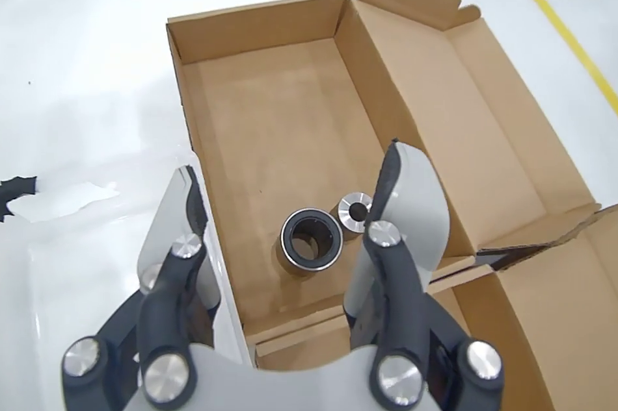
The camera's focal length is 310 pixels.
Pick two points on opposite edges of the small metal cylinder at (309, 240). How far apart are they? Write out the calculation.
Physical span ≈ 5.2 cm
Opposite edges: (309, 208), (309, 274)
Span in the image = 274 - 208 = 66 px
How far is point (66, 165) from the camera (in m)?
0.32
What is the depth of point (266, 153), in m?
0.34
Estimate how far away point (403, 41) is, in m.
0.37
